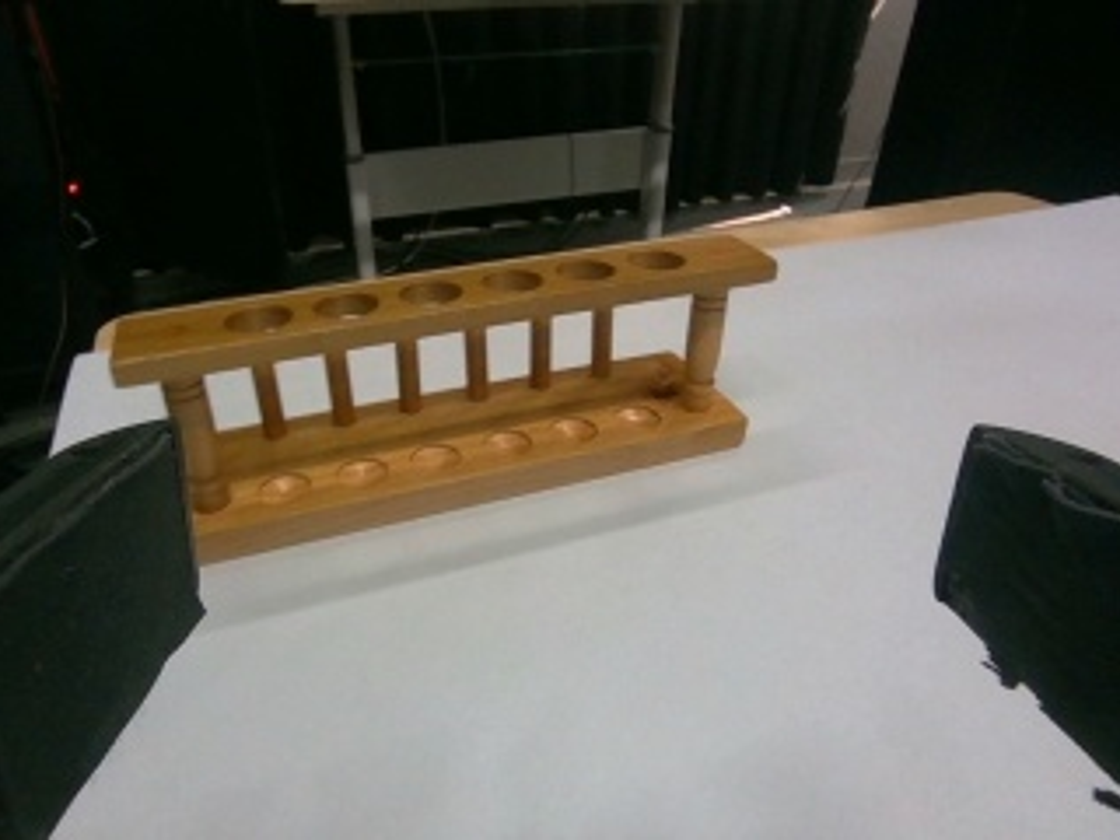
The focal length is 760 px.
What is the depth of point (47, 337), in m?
1.326
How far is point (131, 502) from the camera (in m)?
0.077
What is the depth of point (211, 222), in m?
1.740
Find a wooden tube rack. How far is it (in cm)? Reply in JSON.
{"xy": [299, 481], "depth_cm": 29.8}
